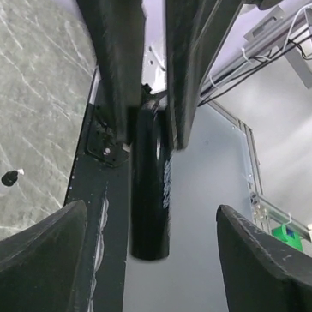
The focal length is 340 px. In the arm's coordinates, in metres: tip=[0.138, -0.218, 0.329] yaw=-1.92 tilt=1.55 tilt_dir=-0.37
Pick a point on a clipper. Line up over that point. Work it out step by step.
Clipper: at (149, 195)
Spot straight below the gripper: (149, 210)
Gap right in the picture ≈ -0.011 m
Gap up in the picture ≈ -0.003 m
Picture right, in the arm's axes = (cos(yaw), sin(yaw)) = (cos(-1.92), sin(-1.92)) = (-0.342, -0.940)
Picture up, in the arm's axes = (-sin(yaw), cos(yaw)) = (0.940, -0.342)
Move = gap right × picture right + gap up × picture up = -0.011 × (-0.342, -0.940) + (-0.003) × (0.940, -0.342) = (0.001, 0.011) m
Target = tip + move = (0.138, -0.218) + (0.001, 0.011) = (0.139, -0.207) m
Distance to move = √(0.001² + 0.011²) = 0.011 m
Lined up before the move (within 0.02 m)? 0.011 < 0.02, so yes
